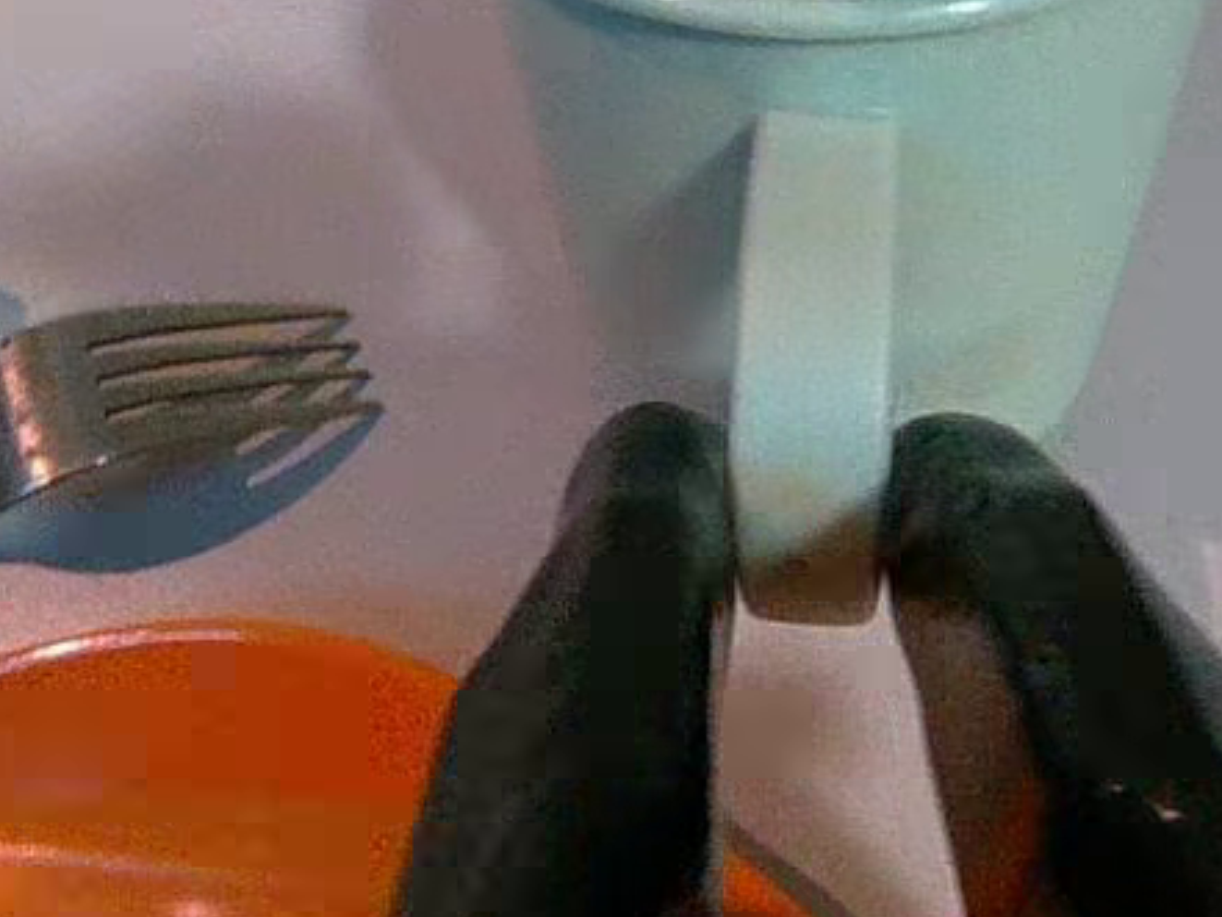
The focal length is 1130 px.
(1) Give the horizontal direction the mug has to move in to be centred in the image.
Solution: Left
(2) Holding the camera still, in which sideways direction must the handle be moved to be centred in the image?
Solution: Left
